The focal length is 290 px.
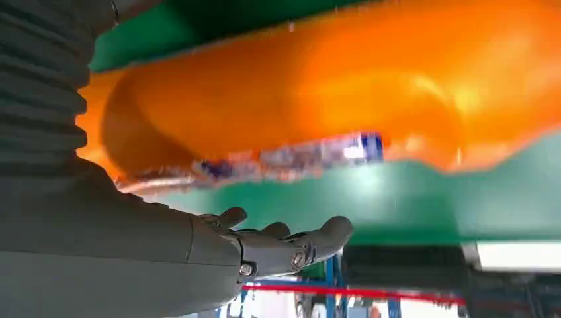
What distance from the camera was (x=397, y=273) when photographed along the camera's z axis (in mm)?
607

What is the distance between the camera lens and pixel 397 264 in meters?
0.609

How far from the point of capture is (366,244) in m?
0.660
